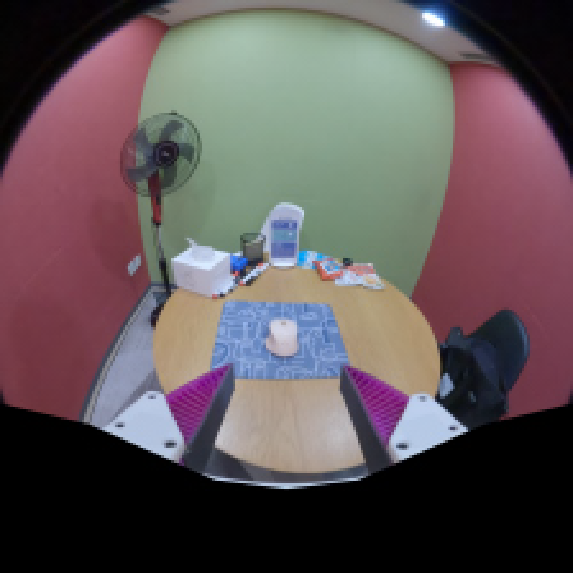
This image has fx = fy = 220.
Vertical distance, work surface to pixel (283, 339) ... 4 cm
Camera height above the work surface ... 39 cm
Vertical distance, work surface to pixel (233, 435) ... 0 cm
